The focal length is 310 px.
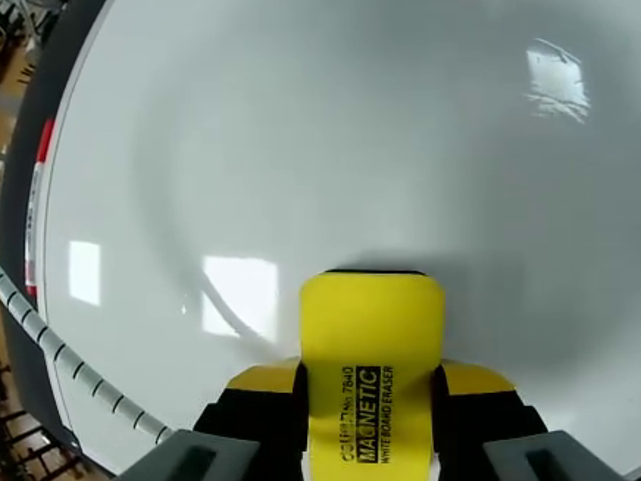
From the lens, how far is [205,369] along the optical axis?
143 millimetres

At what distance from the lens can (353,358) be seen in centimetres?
9.6

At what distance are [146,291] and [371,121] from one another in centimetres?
14.7

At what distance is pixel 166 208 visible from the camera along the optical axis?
150 millimetres

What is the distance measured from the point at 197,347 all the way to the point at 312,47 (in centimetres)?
16.5

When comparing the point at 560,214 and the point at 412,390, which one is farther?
the point at 560,214

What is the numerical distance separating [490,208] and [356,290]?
2.94 inches

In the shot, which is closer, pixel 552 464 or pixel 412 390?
pixel 552 464

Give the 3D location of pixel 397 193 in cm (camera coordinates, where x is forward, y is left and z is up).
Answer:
(13.0, -3.3, 2.0)

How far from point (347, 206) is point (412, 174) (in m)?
0.03

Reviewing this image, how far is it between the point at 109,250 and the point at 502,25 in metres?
0.27

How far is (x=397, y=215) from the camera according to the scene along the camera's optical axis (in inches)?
5.11

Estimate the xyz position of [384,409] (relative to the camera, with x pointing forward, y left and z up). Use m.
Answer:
(0.092, -0.020, -0.058)

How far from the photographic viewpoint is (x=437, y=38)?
0.13 metres

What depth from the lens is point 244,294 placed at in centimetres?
14.0

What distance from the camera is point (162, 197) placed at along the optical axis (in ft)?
0.49

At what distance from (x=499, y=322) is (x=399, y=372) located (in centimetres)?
6.1

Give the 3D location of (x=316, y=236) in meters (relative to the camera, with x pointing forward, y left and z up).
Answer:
(0.135, 0.002, 0.002)

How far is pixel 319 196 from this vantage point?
0.14 m

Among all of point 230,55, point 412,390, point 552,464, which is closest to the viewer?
point 552,464

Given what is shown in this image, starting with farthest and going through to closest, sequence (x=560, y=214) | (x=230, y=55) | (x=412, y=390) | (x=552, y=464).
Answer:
1. (x=230, y=55)
2. (x=560, y=214)
3. (x=412, y=390)
4. (x=552, y=464)

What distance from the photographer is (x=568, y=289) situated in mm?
114

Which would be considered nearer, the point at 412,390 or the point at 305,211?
the point at 412,390
